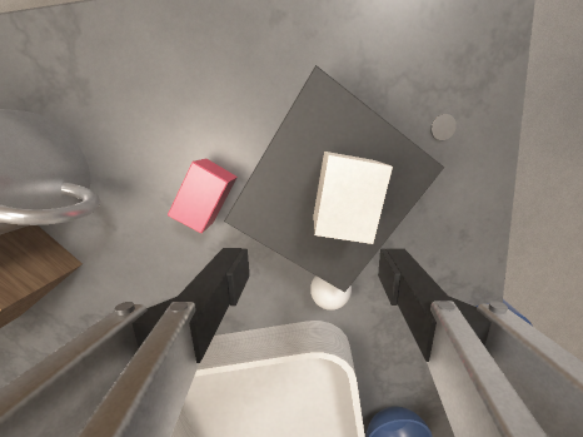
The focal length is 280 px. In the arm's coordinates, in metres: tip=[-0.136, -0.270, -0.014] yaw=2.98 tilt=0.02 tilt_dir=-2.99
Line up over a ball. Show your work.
Ball: pixel (328, 294)
Going straight down, the gripper lands at: (311, 216)
Offset right in the image ≈ 0.016 m
Offset up in the image ≈ -0.079 m
Image right, in the arm's axes = (cos(yaw), sin(yaw)) = (cos(2.98), sin(2.98)) = (-0.987, 0.161)
Image up, in the arm's axes = (-sin(yaw), cos(yaw)) = (-0.161, -0.987)
Move = offset right * image right + offset up * image up = 0.016 * (-0.987, 0.161) + (-0.079) * (-0.161, -0.987) = (-0.003, 0.081) m
Goal = tip + move = (-0.136, -0.270) + (-0.003, 0.081) = (-0.139, -0.189) m
Length of the move = sqrt((-0.003)^2 + 0.081^2) = 0.081 m
Lined up to begin with (within 0.02 m)? 0.081 >= 0.02, so no
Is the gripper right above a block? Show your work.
Block: pixel (350, 197)
Going straight down, the gripper lands at: (311, 216)
Offset right in the image ≈ 0.022 m
Offset up in the image ≈ 0.023 m
Image right, in the arm's axes = (cos(yaw), sin(yaw)) = (cos(2.98), sin(2.98)) = (-0.987, 0.161)
Image up, in the arm's axes = (-sin(yaw), cos(yaw)) = (-0.161, -0.987)
Move = offset right * image right + offset up * image up = 0.022 * (-0.987, 0.161) + 0.023 * (-0.161, -0.987) = (-0.025, -0.019) m
Goal = tip + move = (-0.136, -0.270) + (-0.025, -0.019) = (-0.161, -0.289) m
Length of the move = sqrt((-0.025)^2 + (-0.019)^2) = 0.031 m
Lined up (within 0.02 m)? 0.031 >= 0.02, so no
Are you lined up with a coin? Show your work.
Coin: pixel (443, 127)
Going straight down, the gripper lands at: (311, 216)
Offset right in the image ≈ 0.115 m
Offset up in the image ≈ 0.063 m
Image right, in the arm's axes = (cos(yaw), sin(yaw)) = (cos(2.98), sin(2.98)) = (-0.987, 0.161)
Image up, in the arm's axes = (-sin(yaw), cos(yaw)) = (-0.161, -0.987)
Move = offset right * image right + offset up * image up = 0.115 * (-0.987, 0.161) + 0.063 * (-0.161, -0.987) = (-0.124, -0.044) m
Goal = tip + move = (-0.136, -0.270) + (-0.124, -0.044) = (-0.260, -0.314) m
Length of the move = sqrt((-0.124)^2 + (-0.044)^2) = 0.132 m
Lined up (within 0.02 m)? 0.132 >= 0.02, so no
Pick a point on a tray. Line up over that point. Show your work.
Tray: pixel (273, 410)
Going straight down, the gripper lands at: (311, 216)
Offset right in the image ≈ -0.047 m
Offset up in the image ≈ -0.265 m
Image right, in the arm's axes = (cos(yaw), sin(yaw)) = (cos(2.98), sin(2.98)) = (-0.987, 0.161)
Image up, in the arm's axes = (-sin(yaw), cos(yaw)) = (-0.161, -0.987)
Move = offset right * image right + offset up * image up = -0.047 * (-0.987, 0.161) + (-0.265) * (-0.161, -0.987) = (0.089, 0.254) m
Goal = tip + move = (-0.136, -0.270) + (0.089, 0.254) = (-0.047, -0.016) m
Length of the move = sqrt(0.089^2 + 0.254^2) = 0.269 m
Lined up to begin with (within 0.02 m)? 0.269 >= 0.02, so no
